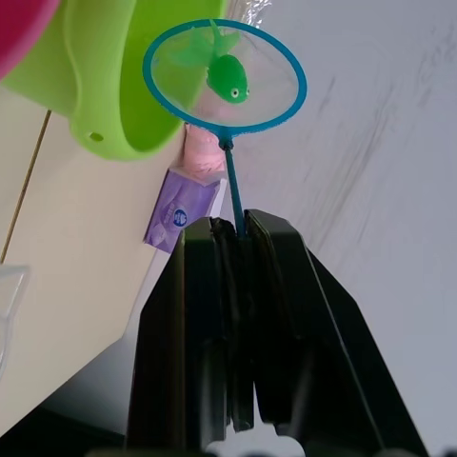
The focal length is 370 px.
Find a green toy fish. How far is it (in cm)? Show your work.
Position in the image: (226, 78)
Endpoints: (192, 36), (245, 77)
Span in the image = sqrt((245 - 192)**2 + (77 - 36)**2) = 67 px
Real span ~ 3.3 cm
Distance = focal length * real span / span in the image = 370 * 3.3 / 67 = 18.2 cm
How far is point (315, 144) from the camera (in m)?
0.61
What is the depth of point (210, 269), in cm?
6.8
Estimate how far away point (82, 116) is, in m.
0.16
